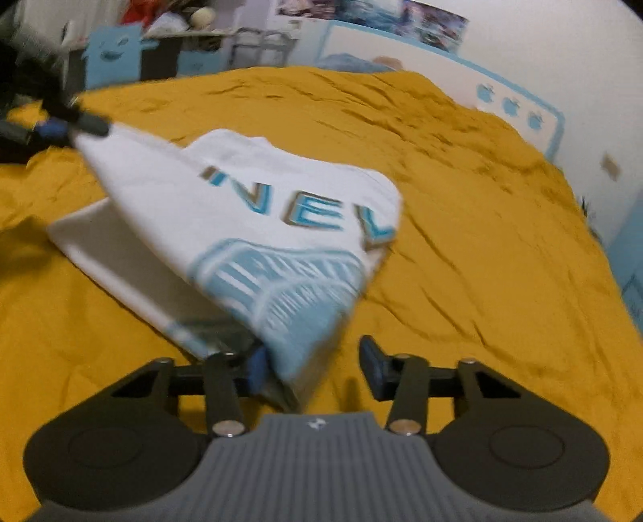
the yellow bedspread near 482,241 depth (cm): 41
which farther the cluttered shelf near 160,43 or point 404,239: cluttered shelf near 160,43
point 314,49 depth from viewpoint (cm): 162
